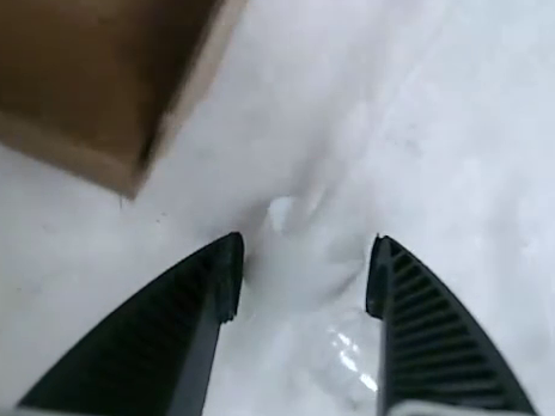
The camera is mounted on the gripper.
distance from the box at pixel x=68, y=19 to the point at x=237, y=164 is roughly 2in
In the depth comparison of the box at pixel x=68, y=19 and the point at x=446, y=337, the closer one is the point at x=446, y=337.
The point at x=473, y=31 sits 5in from the camera.
